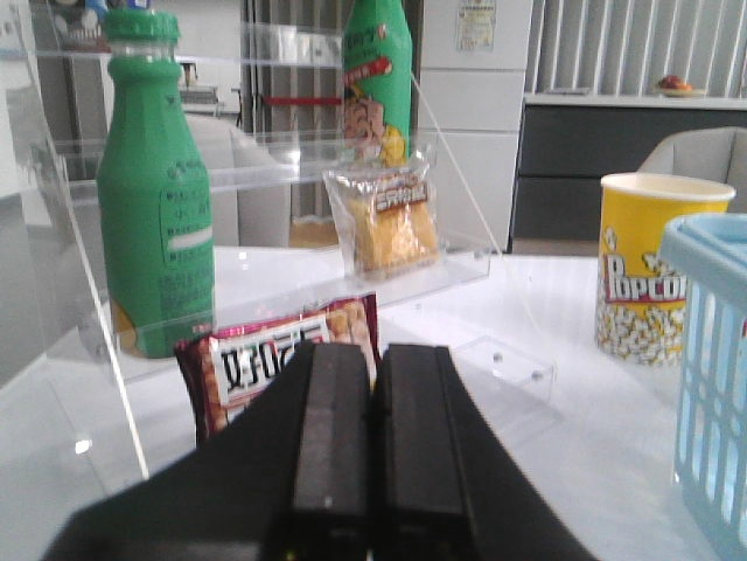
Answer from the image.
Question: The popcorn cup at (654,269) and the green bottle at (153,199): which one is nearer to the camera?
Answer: green bottle

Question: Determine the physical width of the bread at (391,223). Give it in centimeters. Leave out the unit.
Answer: 8.7

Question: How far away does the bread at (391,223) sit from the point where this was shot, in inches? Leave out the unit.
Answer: 19.4

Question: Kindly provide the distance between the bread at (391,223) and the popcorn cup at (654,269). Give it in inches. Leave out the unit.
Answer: 10.4

